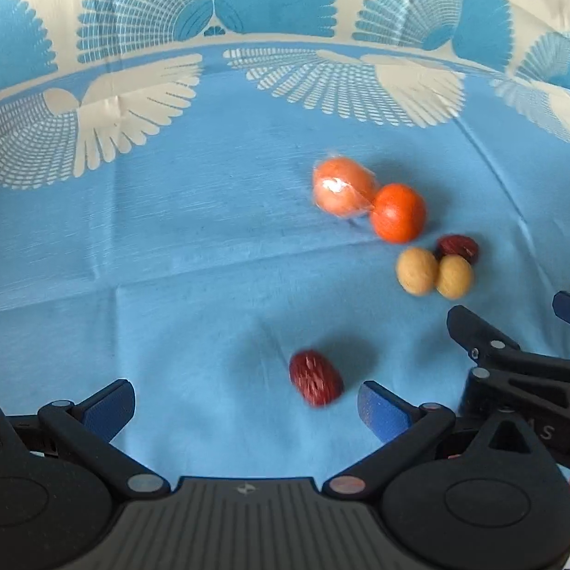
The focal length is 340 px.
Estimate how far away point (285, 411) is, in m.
0.171
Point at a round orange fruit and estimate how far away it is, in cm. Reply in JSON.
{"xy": [398, 213], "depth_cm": 18.4}
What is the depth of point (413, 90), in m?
0.276
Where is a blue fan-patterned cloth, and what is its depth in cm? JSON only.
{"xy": [103, 209], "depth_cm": 22.8}
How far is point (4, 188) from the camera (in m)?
0.247
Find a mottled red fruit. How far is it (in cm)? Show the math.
Location: (316, 378)
Opposite edges: (296, 353), (332, 400)
Span in the image = sqrt((332 - 296)**2 + (400 - 353)**2) = 59 px
Real span ~ 3.1 cm
Depth = focal length * real span / span in the image = 340 * 3.1 / 59 = 17.9 cm
